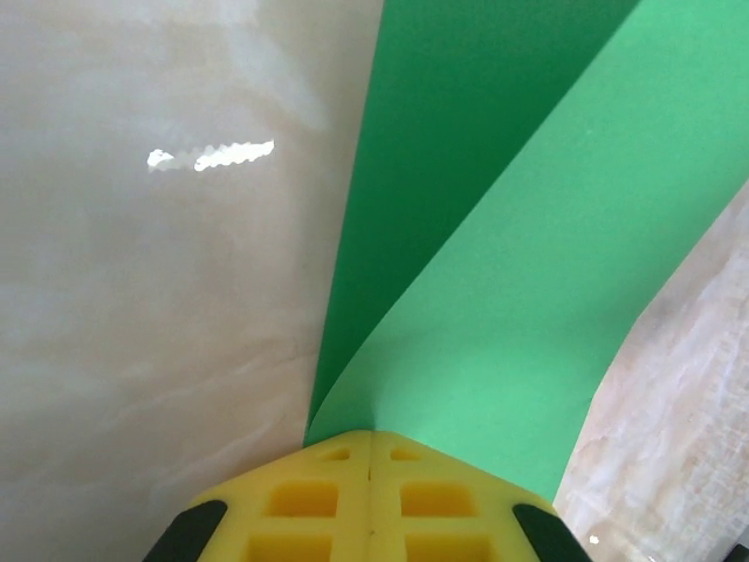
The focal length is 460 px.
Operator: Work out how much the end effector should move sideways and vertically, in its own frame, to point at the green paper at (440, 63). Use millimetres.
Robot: 11 millimetres right, 72 millimetres up
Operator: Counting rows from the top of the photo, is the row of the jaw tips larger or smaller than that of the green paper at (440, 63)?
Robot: larger
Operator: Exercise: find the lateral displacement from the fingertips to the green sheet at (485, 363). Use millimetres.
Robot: 26 millimetres right
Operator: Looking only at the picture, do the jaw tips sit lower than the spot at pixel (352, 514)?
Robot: no
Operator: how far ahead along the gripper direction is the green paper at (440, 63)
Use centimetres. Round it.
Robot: 1 centimetre
